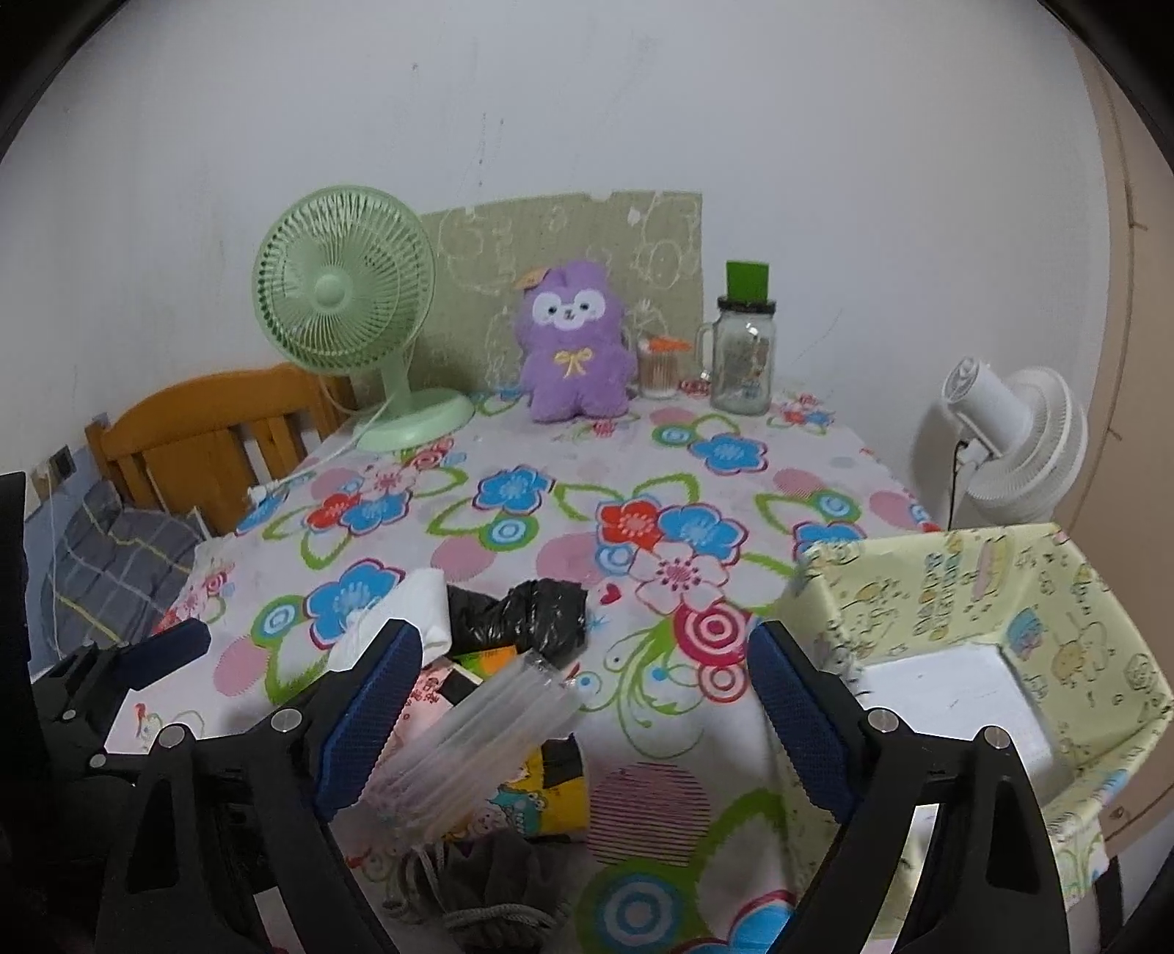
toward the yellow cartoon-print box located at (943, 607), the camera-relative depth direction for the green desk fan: closer
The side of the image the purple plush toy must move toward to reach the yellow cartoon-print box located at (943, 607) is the right.
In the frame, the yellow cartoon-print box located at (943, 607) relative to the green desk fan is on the right.
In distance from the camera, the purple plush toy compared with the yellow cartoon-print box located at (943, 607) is farther.
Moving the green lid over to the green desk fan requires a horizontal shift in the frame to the left.
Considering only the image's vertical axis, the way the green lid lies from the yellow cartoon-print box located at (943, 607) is up.
